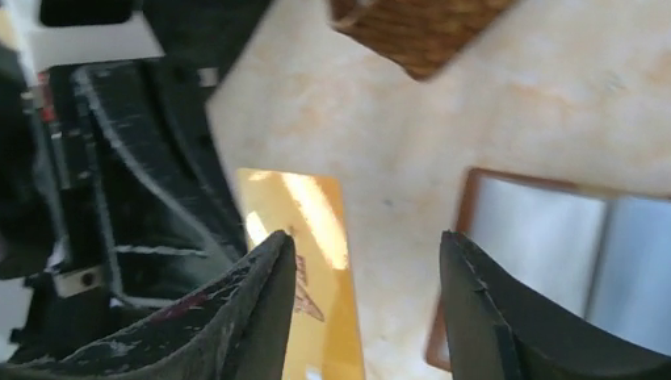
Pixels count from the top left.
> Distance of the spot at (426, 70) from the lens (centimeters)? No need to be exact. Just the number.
38
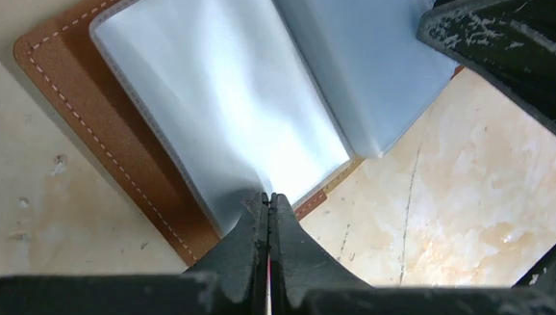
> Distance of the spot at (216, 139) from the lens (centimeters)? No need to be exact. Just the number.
14
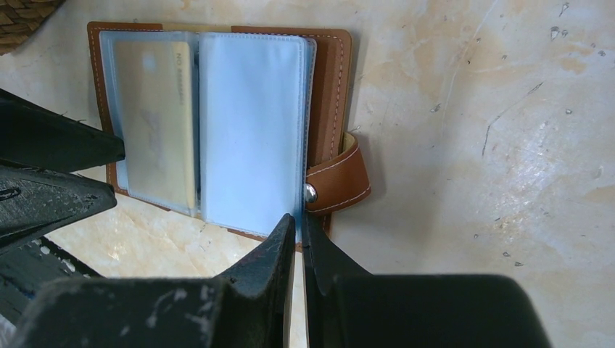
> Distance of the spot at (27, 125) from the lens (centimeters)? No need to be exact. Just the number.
16
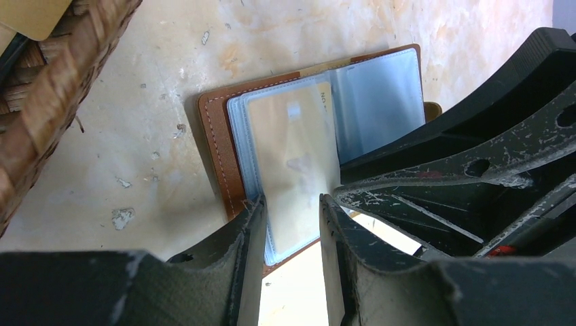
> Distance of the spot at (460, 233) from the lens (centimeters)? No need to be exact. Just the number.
15
